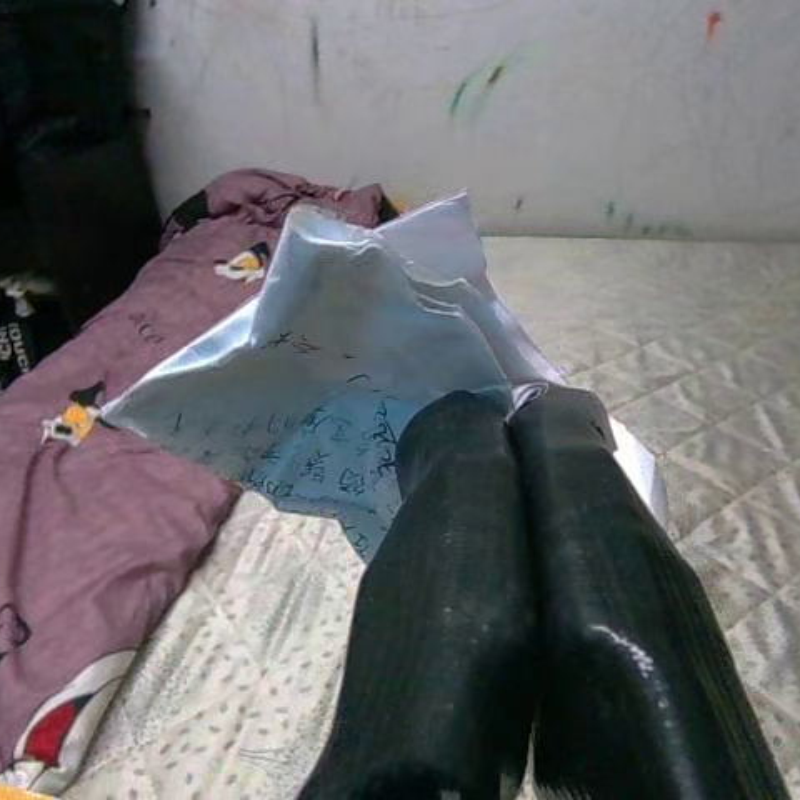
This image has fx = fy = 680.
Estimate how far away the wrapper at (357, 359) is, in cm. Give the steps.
Real span ≈ 5.5 cm
Edges: (231, 477), (481, 244)
Span in pixels = √((481 − 231)² + (477 − 244)²) = 342 px
Distance from the camera = focal length × real span / span in pixels = 680 × 5.5 / 342 = 10.9 cm
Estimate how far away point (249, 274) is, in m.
1.105
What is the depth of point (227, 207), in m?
1.308
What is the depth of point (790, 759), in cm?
45.7
